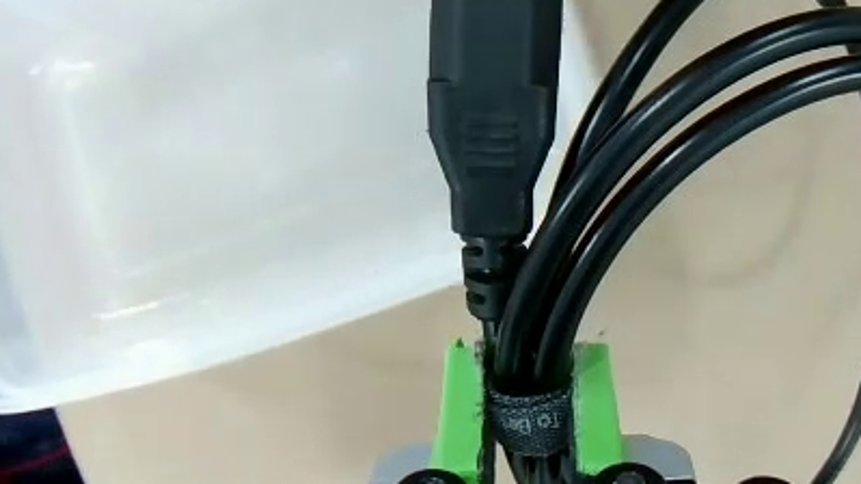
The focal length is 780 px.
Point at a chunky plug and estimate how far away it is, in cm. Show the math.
Location: (490, 106)
Edge pixels: (436, 153), (544, 156)
Size in the image = sqrt((544 - 436)**2 + (156 - 153)**2) = 108 px
Physical size ~ 1.8 cm
Distance = focal length * physical size / size in the image = 780 * 1.8 / 108 = 13.0 cm
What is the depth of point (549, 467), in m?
0.141
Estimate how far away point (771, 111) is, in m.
0.126
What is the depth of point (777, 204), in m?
0.351
